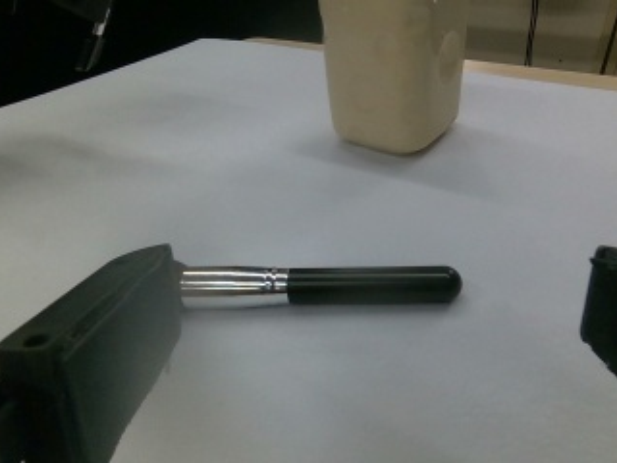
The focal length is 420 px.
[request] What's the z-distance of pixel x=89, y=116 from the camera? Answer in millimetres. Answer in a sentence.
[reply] From the lens, pixel x=89, y=116 is about 451 mm away.
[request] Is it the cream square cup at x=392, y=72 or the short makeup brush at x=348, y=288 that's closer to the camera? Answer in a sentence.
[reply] Measured from the camera, the closer of the cream square cup at x=392, y=72 and the short makeup brush at x=348, y=288 is the short makeup brush.
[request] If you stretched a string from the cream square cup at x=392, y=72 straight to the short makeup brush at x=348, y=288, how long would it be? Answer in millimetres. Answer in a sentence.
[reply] The cream square cup at x=392, y=72 and the short makeup brush at x=348, y=288 are 147 mm apart.
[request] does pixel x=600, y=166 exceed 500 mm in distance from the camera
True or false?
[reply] false
